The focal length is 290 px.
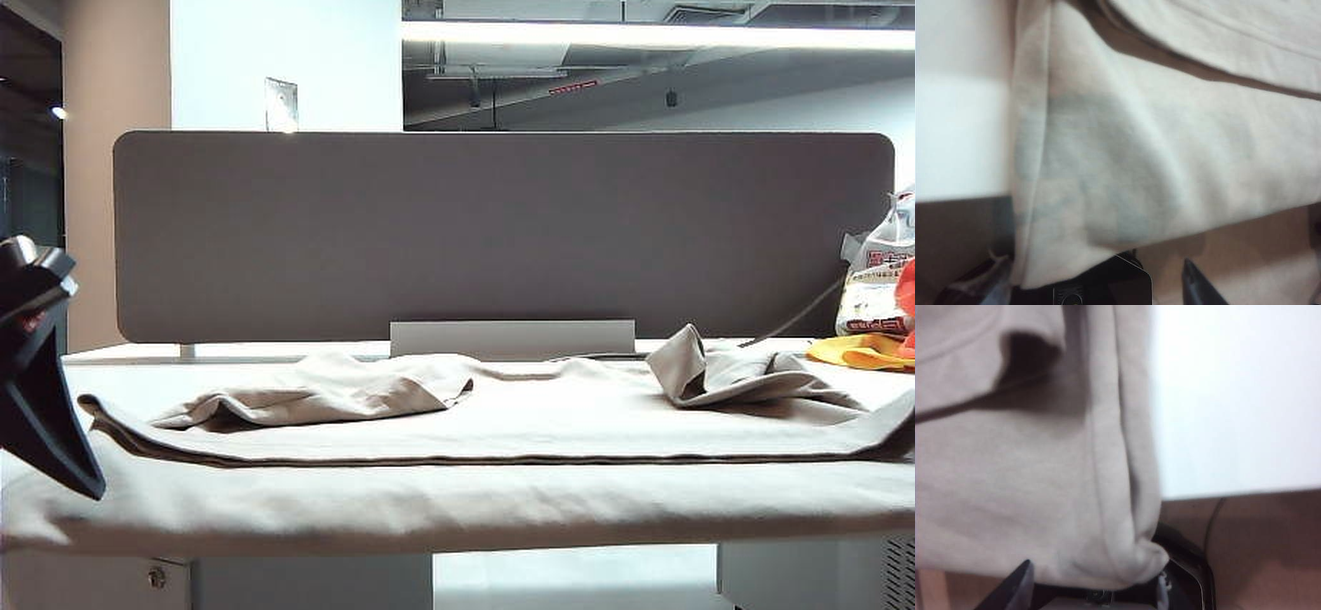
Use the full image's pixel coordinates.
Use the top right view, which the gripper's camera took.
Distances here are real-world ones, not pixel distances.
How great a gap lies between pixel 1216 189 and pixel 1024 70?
94 mm

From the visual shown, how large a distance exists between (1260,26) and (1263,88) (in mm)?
34

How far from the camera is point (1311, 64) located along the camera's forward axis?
17.7 centimetres

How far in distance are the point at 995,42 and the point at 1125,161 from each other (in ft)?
0.191

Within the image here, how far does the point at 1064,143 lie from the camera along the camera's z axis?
9.3 cm

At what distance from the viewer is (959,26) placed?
3.54 inches

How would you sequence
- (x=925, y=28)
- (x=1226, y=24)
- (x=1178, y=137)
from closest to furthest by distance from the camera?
(x=925, y=28), (x=1178, y=137), (x=1226, y=24)

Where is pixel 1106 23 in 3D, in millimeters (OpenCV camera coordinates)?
(-6, -49, 109)

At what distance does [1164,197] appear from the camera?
113mm

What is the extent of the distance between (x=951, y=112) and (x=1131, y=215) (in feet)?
0.224

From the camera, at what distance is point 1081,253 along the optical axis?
10.1cm

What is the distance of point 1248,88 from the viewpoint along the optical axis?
0.490 ft

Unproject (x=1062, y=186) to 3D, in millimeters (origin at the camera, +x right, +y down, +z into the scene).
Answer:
(-20, 11, 93)

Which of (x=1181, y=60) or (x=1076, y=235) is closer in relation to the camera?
(x=1076, y=235)

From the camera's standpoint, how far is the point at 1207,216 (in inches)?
5.09

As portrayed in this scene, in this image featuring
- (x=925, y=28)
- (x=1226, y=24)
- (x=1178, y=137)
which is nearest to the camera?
(x=925, y=28)

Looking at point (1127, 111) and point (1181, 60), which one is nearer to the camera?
point (1127, 111)

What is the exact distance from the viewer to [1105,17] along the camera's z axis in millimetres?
107

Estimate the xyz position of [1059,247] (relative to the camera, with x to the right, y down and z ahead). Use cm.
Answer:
(-2.1, 3.1, 9.5)

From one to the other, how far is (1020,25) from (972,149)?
43 millimetres

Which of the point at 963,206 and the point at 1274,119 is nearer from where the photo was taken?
the point at 963,206

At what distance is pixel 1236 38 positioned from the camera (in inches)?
5.81

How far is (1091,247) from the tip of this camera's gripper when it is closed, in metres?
0.009

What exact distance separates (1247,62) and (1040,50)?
0.109 m

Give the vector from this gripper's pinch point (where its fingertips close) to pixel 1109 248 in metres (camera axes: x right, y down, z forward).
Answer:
(0.004, -0.003, 0.012)

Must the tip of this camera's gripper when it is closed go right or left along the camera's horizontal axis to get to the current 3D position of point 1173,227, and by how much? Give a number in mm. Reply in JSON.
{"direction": "right", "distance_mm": 30}
